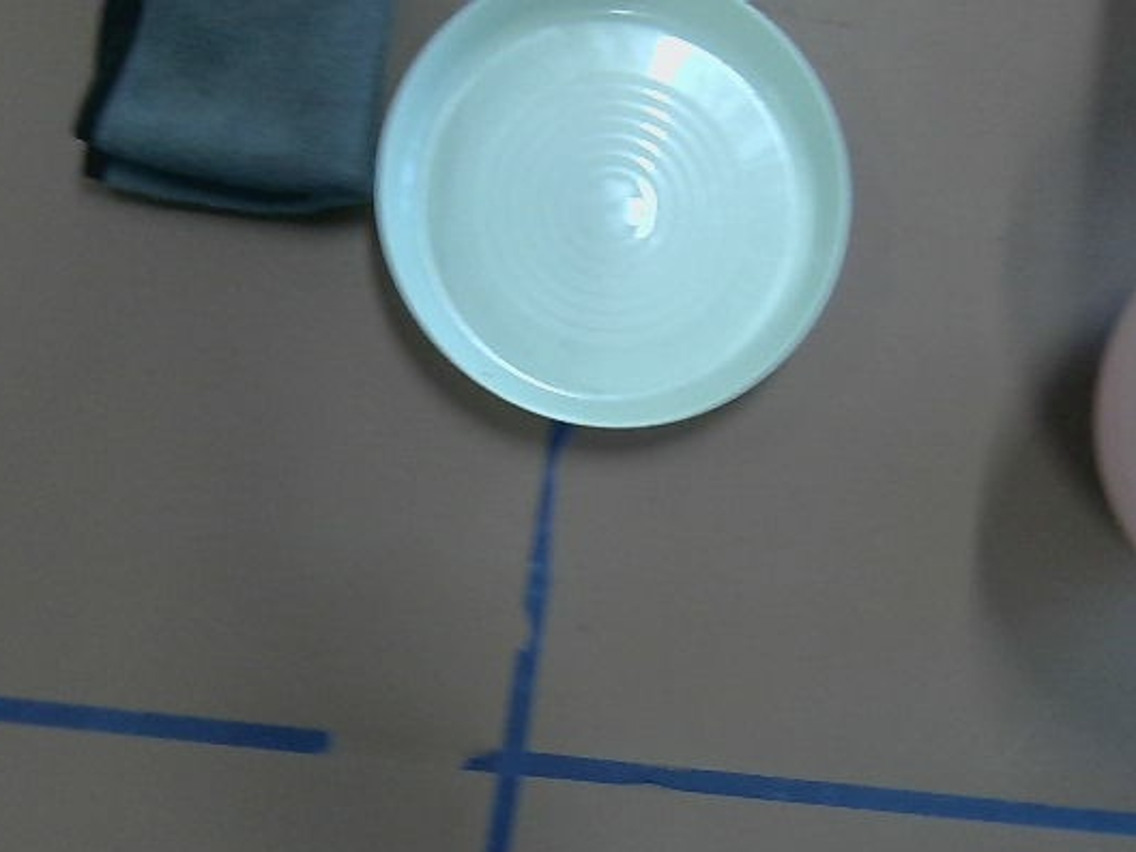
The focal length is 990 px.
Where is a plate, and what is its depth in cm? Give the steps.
Location: (615, 183)
Edges: (376, 213), (849, 213)
Size in the image = 849 - 376 = 473 px
Physical size ≈ 18.9 cm
Distance = focal length × physical size / size in the image = 990 × 18.9 / 473 = 39.6 cm
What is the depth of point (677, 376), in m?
0.406
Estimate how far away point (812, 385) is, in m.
0.420
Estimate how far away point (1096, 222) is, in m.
0.434
